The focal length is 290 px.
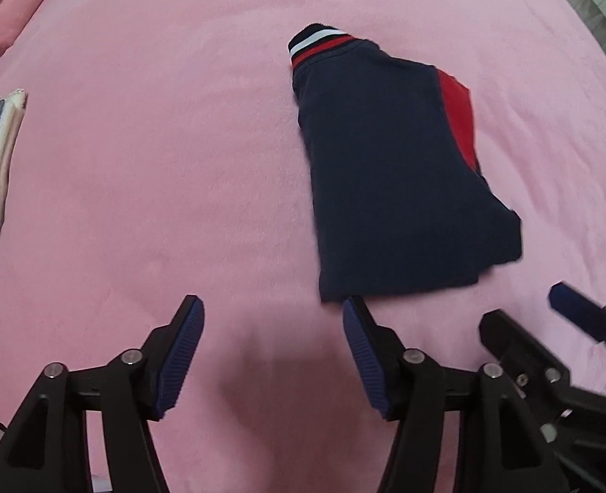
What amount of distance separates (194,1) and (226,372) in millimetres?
479

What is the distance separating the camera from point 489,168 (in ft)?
0.766

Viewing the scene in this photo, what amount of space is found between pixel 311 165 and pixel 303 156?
0.025 m

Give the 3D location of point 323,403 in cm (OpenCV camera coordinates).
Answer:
(2.0, 13.1, 21.5)

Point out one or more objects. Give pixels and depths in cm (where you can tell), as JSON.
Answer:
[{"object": "pink bedspread", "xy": [170, 124], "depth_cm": 25.3}, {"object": "striped red-white collar", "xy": [322, 44]}]

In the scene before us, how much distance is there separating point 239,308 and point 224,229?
68mm

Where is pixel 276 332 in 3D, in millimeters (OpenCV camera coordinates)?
(-20, 68, 222)

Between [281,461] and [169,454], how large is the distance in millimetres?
115

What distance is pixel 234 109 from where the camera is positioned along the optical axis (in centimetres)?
25.1

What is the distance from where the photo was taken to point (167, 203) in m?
0.241

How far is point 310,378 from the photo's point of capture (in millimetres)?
218

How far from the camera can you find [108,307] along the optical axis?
0.760 ft

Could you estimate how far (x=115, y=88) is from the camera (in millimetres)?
266

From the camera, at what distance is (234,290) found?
0.229 m

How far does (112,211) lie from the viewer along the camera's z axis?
24.3 cm
